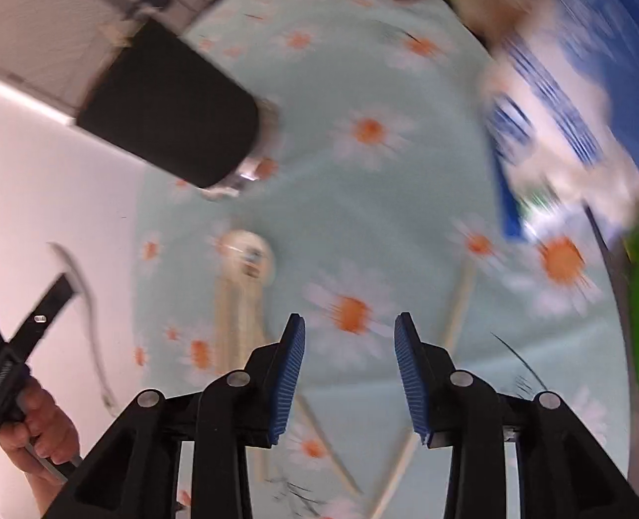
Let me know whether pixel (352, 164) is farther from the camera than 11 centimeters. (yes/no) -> Yes
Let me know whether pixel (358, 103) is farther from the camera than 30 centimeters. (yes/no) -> No
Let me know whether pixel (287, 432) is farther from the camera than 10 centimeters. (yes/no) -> Yes
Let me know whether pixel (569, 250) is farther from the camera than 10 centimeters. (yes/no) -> Yes
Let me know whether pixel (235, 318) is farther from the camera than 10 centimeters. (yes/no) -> Yes
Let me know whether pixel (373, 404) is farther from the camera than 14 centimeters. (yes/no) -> Yes
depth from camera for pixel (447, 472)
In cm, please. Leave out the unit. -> 14.2
